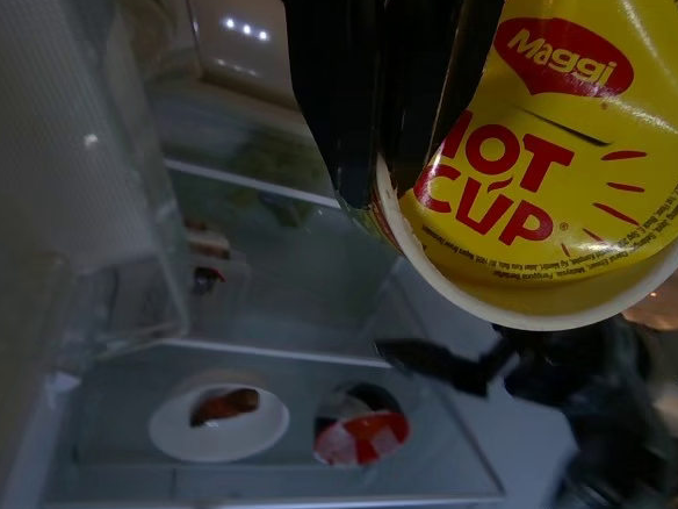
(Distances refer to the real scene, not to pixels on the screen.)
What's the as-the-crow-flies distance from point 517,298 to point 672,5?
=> 6.9 cm
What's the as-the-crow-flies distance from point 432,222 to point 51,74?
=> 17.0 cm
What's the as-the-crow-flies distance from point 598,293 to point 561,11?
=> 6.3 cm
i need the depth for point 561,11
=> 9.7 cm
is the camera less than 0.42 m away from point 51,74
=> Yep
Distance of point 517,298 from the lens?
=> 10.9 cm
